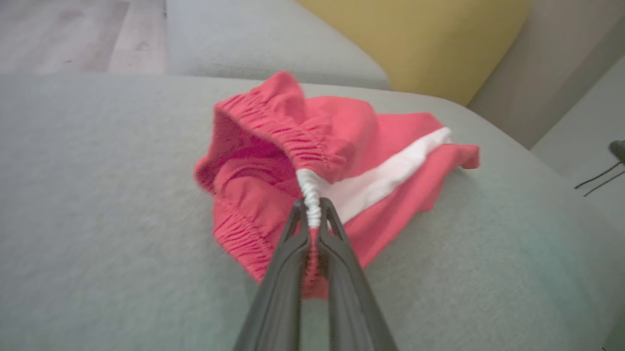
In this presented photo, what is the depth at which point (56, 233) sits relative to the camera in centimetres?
13.5

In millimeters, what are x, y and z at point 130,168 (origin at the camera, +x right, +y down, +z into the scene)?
(-140, -14, 179)

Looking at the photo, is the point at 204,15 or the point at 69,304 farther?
the point at 204,15

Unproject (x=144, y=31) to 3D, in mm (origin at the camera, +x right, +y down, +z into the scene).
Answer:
(-941, -863, 1278)

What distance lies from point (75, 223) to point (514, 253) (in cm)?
37.1

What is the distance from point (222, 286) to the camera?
0.14m

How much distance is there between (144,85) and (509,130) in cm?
96.9

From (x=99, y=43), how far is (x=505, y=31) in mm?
1639

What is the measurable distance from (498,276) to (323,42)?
66.9cm

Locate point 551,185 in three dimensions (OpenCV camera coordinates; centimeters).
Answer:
(39.2, -0.2, 37.8)

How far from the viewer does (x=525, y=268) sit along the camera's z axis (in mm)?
231

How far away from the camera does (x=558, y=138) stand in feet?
2.83

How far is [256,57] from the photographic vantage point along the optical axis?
504mm

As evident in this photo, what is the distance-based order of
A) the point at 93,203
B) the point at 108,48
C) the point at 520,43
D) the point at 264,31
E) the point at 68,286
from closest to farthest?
the point at 68,286 < the point at 93,203 < the point at 264,31 < the point at 520,43 < the point at 108,48

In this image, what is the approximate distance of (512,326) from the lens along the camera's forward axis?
18.7cm

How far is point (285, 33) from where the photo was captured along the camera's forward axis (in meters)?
0.60

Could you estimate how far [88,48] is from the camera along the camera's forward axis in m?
1.02

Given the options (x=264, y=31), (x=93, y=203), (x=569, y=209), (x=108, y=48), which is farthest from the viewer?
(x=108, y=48)

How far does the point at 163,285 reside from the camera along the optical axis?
0.438 feet

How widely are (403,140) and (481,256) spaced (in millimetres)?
131

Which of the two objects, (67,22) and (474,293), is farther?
(67,22)

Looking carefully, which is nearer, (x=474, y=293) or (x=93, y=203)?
(x=93, y=203)

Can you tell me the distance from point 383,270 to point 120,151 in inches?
8.97
